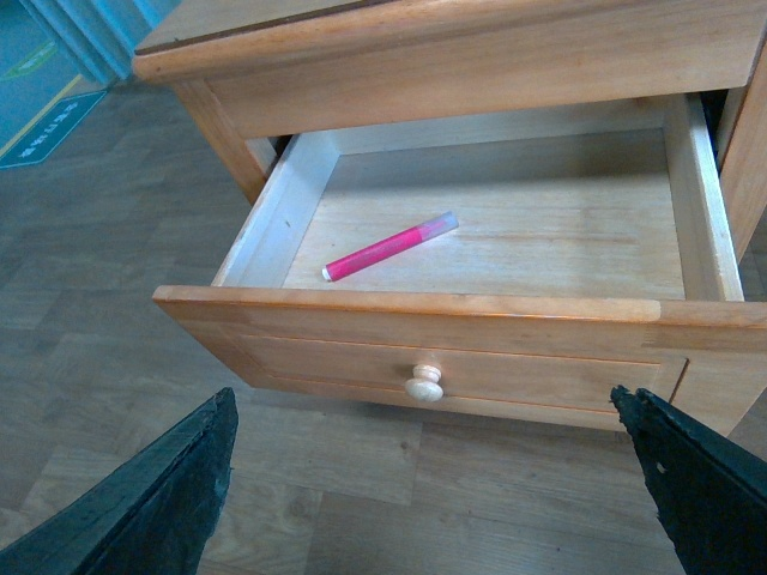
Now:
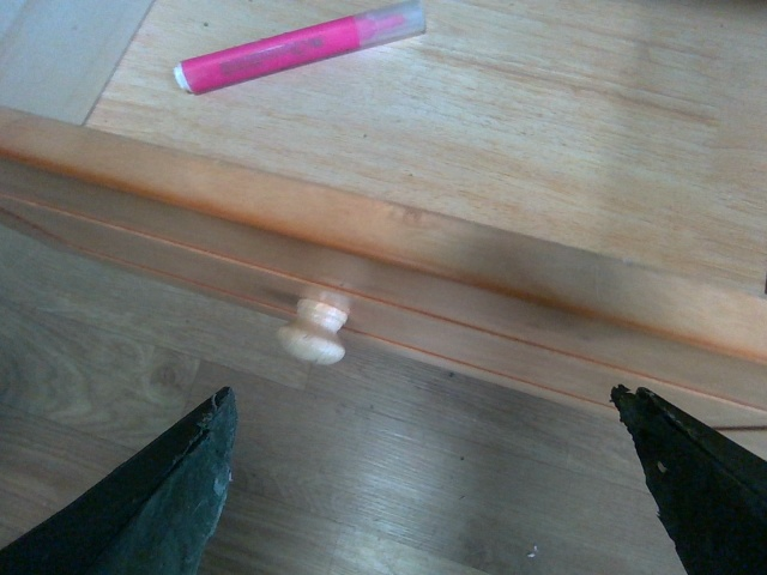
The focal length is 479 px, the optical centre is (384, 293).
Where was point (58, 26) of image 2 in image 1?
[265, 259]
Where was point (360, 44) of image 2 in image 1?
[422, 239]
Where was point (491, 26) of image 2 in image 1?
[496, 216]
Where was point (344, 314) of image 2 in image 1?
[439, 371]
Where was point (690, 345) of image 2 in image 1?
[582, 322]
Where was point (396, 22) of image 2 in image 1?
[441, 224]
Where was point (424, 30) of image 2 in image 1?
[458, 225]
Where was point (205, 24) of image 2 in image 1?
[333, 245]
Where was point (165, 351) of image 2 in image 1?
[295, 488]
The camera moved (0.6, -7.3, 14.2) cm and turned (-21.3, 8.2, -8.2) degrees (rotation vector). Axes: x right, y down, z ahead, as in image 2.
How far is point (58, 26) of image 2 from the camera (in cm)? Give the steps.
In image 1: (265, 259)
Lens distortion: small
With the camera's turn undone = (265, 259) rotated by (21.3, -8.2, 8.2) degrees = (191, 33)
Shift in x = 191 - 58 = 133 px
Pixels from centre = 191 - 384 = -193 px
Depth = (focal length * move right - pixels from centre * move ahead) / shift = (479 * 0.6 - (-193) * 14.2) / 133 = (287.4 - (-2740.6)) / 133 = 3028 / 133 = 22.8 cm
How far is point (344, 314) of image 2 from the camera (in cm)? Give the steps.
In image 1: (439, 371)
Lens distortion: small
With the camera's turn undone = (439, 371) rotated by (21.3, -8.2, 8.2) degrees = (371, 193)
Shift in y = 193 - 314 = -121 px
Pixels from centre = 193 - 293 = -100 px
Depth = (focal length * move down - pixels from centre * move ahead) / shift = (479 * (-7.3) - (-100) * 14.2) / (-121) = (-3496.7 - (-1420)) / (-121) = -2076.7 / (-121) = 17.2 cm
